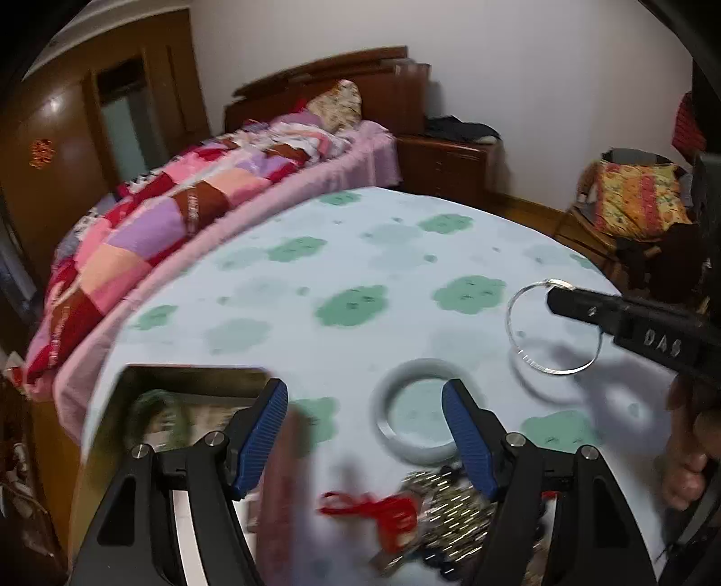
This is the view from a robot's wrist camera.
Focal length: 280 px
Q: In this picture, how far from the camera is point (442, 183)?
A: around 54.5 inches
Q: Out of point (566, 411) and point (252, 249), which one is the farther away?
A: point (252, 249)
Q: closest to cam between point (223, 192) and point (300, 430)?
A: point (300, 430)
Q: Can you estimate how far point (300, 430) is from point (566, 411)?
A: around 7.4 inches
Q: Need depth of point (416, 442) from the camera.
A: around 6.3 inches
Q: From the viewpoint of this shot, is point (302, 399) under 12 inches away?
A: yes
